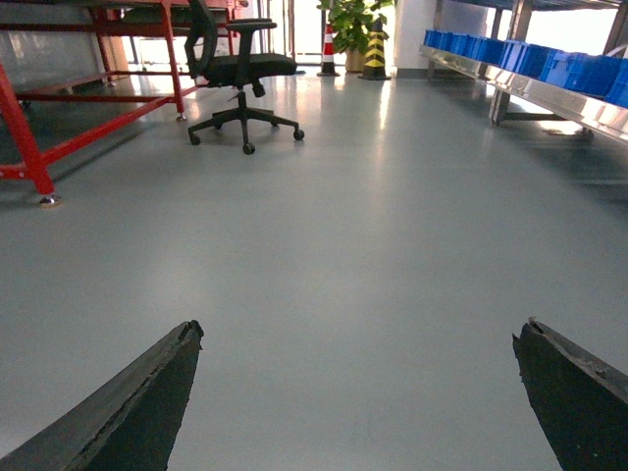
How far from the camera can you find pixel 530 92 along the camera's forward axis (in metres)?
1.92

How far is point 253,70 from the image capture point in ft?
6.54

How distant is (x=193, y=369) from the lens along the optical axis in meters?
0.10

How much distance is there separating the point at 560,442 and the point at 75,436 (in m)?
0.10

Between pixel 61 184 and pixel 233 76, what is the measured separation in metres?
0.95

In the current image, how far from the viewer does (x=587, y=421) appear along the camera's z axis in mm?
76

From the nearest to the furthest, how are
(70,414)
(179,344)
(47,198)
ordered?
(70,414) < (179,344) < (47,198)

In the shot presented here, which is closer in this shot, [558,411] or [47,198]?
[558,411]

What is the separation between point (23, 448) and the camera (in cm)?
6.4

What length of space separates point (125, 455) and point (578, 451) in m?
0.09

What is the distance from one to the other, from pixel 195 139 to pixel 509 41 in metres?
1.87

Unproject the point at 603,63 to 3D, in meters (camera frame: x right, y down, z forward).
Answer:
(1.152, -0.733, 1.574)

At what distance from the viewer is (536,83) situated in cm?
187.7

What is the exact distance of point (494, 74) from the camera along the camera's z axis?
7.655ft

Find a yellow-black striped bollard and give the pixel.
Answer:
[375, 50]

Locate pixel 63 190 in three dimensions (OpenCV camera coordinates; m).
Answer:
(-1.083, -0.228, 1.660)

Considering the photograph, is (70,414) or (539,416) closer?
(70,414)

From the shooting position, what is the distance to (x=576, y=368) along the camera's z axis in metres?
0.08
